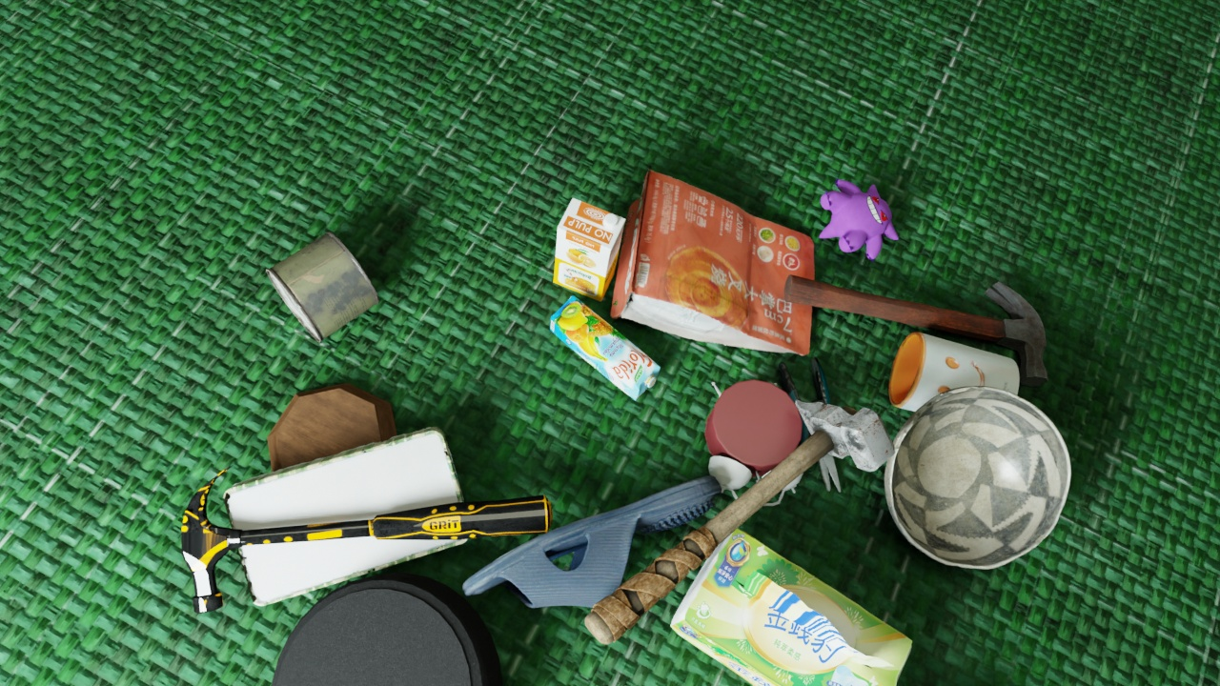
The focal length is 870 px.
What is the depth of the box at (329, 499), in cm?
81.4
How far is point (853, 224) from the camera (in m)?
0.984
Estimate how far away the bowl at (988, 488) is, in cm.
87.5
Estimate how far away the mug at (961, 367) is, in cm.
92.3
